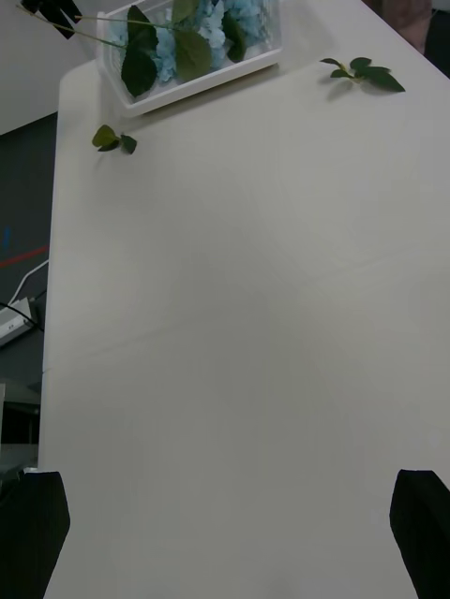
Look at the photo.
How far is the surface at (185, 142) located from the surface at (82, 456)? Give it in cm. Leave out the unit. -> 55.8
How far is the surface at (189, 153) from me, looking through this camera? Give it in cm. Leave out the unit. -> 67.3
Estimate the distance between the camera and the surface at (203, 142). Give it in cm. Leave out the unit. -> 67.9
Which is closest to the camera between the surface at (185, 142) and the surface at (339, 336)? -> surface at (339, 336)
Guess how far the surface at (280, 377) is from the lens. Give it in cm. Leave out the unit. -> 42.5
